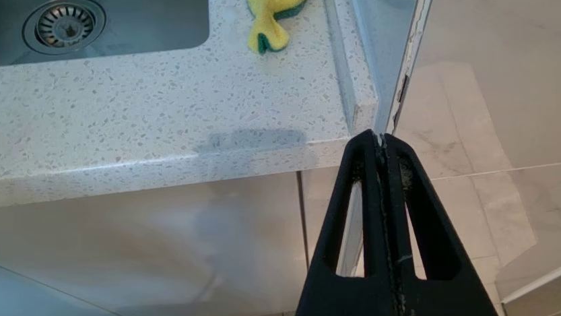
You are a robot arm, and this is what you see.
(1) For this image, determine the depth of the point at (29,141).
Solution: 12.8 in.
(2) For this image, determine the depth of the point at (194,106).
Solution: 13.0 in.
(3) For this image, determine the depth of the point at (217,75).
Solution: 13.5 in.
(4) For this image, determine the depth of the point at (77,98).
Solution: 13.4 in.
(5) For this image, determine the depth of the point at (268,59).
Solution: 13.6 in.
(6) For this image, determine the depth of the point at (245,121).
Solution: 12.6 in.
